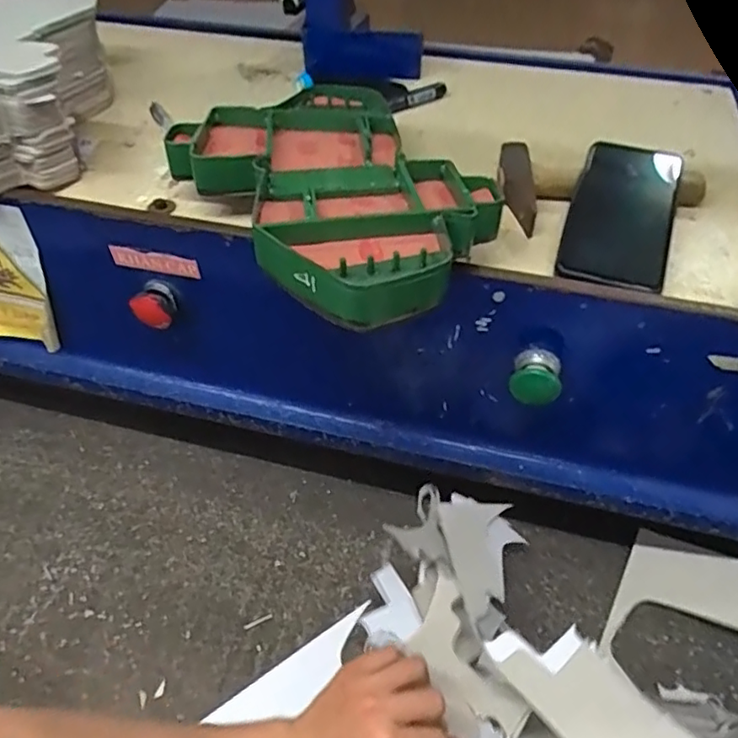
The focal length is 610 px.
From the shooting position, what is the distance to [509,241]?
0.481 metres

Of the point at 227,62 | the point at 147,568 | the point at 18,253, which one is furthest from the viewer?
the point at 227,62

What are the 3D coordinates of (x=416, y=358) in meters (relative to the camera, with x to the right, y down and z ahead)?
(0.040, -0.009, 0.518)

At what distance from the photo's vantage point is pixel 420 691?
43.8 cm

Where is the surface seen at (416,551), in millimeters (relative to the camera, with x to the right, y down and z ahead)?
(38, 146, 487)

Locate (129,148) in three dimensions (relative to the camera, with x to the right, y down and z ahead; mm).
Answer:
(-236, -217, 602)

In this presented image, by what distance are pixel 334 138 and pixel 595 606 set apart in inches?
19.91

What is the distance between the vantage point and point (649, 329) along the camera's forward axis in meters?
0.431

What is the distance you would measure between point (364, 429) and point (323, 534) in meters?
0.140

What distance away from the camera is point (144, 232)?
0.498 metres

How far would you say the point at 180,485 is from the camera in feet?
2.285

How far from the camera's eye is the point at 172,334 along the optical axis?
1.919 ft

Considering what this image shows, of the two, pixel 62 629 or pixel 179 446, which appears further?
pixel 179 446

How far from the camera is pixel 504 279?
439 millimetres

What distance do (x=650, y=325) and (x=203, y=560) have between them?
481mm

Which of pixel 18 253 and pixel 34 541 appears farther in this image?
pixel 34 541

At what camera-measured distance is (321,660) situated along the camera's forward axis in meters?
0.566

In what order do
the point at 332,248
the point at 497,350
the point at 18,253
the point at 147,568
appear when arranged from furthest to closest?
the point at 147,568 > the point at 18,253 > the point at 497,350 > the point at 332,248

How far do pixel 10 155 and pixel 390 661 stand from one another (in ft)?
1.644

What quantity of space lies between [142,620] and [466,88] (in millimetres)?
641

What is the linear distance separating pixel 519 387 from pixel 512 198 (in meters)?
0.157

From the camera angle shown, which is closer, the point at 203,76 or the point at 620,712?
the point at 620,712

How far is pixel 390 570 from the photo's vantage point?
0.582m
